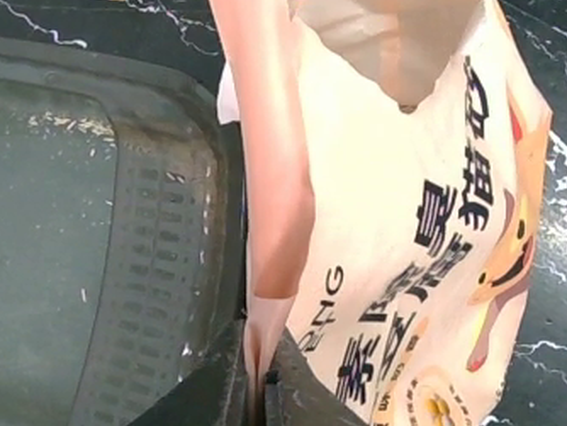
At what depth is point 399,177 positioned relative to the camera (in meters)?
0.182

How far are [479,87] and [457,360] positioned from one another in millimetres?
121

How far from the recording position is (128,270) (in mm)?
346

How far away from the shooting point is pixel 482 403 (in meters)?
0.296

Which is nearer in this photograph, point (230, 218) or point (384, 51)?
point (384, 51)

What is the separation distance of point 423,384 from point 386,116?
0.435 feet

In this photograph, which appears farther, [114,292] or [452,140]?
[114,292]

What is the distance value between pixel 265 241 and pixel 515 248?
0.189m

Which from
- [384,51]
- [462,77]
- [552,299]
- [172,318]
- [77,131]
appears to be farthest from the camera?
[77,131]

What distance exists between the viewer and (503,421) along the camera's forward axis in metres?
0.373

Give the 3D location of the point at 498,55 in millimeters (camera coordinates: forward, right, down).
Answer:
(234, 74, -54)

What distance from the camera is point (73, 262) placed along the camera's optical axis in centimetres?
42.8

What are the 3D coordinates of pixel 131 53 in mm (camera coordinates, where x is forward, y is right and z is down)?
(448, -102, -107)

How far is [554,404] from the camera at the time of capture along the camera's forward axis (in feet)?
1.209

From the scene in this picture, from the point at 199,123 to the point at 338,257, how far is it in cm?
19.2

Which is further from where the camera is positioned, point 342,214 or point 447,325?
point 447,325

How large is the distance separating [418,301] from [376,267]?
0.166 feet

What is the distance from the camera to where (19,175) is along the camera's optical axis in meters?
0.444

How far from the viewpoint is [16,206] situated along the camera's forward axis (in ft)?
1.450

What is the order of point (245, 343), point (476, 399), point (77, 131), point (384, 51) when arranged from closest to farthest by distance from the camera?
1. point (245, 343)
2. point (384, 51)
3. point (476, 399)
4. point (77, 131)

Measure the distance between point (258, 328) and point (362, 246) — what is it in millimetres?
61

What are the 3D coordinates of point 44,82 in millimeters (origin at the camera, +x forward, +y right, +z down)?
(351, -126, -69)

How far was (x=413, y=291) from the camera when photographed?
0.213 metres
